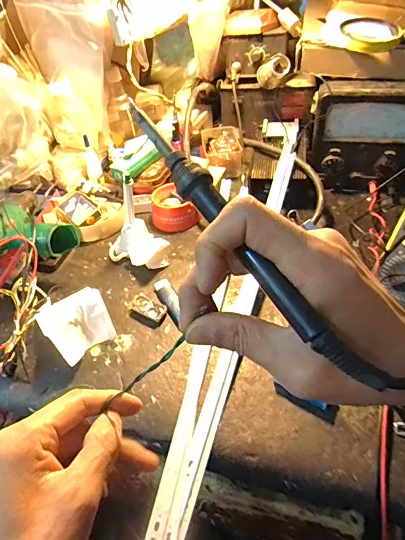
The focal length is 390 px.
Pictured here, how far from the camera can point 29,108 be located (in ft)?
2.114

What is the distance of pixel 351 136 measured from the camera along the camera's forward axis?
0.676 meters

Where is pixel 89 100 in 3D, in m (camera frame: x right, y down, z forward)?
(-0.222, -0.334, 0.735)

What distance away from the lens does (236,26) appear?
71.7 cm

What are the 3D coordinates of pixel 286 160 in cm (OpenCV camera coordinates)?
(14.3, -18.9, 67.1)

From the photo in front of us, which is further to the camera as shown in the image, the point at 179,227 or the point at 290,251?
the point at 179,227

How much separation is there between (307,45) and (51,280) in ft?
1.864

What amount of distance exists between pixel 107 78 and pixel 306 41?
1.225 ft

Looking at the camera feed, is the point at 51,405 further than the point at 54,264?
No

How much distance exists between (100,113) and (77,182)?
157 millimetres

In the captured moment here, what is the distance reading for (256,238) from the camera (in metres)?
0.188

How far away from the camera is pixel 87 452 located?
24.8 cm

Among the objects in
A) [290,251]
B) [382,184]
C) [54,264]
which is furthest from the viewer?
[382,184]

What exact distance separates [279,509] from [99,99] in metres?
0.714

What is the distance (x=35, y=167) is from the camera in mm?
711

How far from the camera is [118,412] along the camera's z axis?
28.6cm

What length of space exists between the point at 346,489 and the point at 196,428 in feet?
0.488

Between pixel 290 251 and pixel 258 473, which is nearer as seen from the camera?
pixel 290 251

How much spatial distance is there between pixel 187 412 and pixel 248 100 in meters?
0.626

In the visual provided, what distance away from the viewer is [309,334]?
7.44 inches

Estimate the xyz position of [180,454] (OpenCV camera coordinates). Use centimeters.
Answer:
(-2.4, 18.5, 42.0)

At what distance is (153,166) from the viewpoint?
0.733m

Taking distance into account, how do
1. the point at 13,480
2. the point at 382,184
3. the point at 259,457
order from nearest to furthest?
1. the point at 13,480
2. the point at 259,457
3. the point at 382,184
